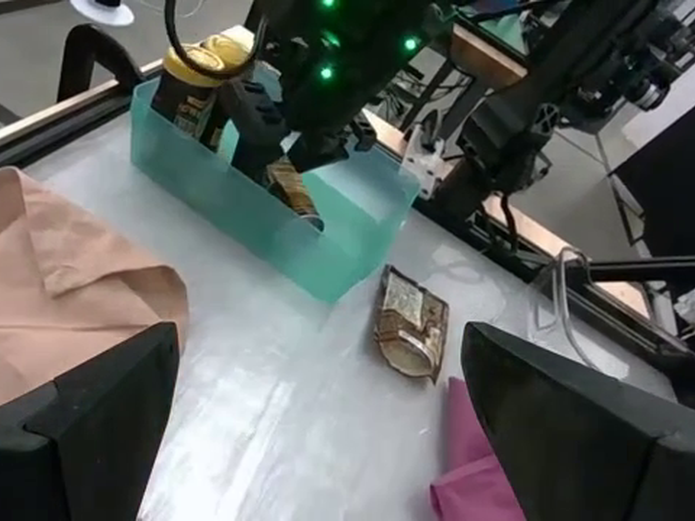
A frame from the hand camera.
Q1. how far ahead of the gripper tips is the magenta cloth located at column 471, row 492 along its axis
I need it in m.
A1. 0.161m

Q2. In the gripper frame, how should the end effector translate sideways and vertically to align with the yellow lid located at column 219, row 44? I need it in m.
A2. Left by 0.067m, up by 0.097m

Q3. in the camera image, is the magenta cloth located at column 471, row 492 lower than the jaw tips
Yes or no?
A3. Yes

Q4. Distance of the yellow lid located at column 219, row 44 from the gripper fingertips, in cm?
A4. 37.0cm

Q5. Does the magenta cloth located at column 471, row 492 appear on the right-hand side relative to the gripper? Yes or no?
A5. Yes

